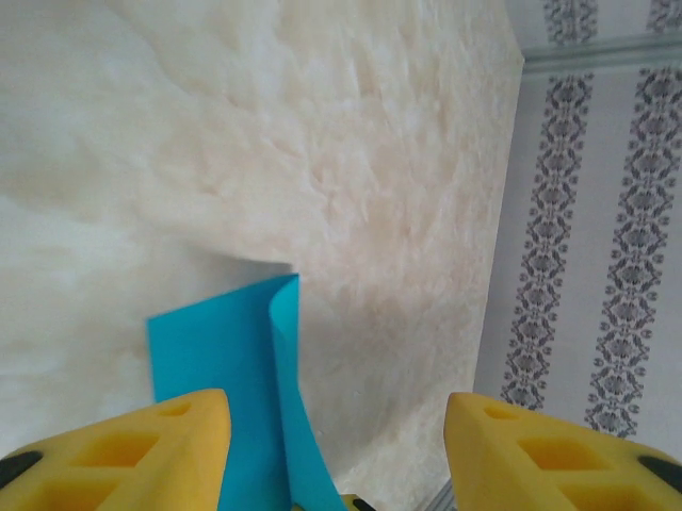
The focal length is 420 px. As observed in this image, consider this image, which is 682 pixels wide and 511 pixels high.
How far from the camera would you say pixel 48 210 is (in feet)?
0.46

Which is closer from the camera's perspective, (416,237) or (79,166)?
(79,166)

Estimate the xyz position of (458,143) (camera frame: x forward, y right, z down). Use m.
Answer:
(0.482, 0.144, -0.134)

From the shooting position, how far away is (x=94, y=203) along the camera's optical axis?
0.497ft

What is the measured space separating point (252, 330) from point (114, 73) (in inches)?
5.40

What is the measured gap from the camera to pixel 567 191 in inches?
28.33

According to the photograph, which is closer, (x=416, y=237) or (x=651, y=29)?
(x=416, y=237)

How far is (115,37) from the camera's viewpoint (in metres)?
0.15

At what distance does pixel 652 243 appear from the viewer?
65.2 centimetres

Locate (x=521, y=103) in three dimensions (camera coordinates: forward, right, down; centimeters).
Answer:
(76.8, 34.6, -28.7)

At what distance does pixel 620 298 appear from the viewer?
0.67m

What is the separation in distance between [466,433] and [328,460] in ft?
0.89

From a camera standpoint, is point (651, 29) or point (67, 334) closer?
point (67, 334)

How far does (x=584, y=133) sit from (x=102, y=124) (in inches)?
30.71

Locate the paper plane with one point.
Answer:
(230, 383)

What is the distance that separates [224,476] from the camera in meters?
0.23

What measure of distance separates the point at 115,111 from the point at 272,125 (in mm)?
86

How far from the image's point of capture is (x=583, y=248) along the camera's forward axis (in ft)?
2.30
